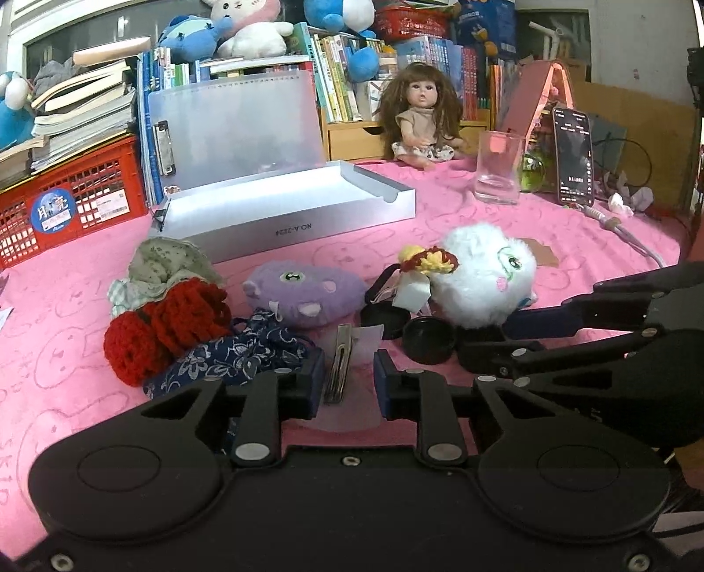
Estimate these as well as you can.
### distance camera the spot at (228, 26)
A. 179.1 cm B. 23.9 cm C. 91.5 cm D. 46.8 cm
D

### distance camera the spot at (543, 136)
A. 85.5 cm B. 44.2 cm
B

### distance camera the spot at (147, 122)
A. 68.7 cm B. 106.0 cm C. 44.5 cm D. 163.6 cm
C

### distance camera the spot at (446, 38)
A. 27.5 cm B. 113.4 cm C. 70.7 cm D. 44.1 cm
C

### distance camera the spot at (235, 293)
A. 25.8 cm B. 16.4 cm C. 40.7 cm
A

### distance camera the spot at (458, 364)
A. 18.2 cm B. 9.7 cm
A

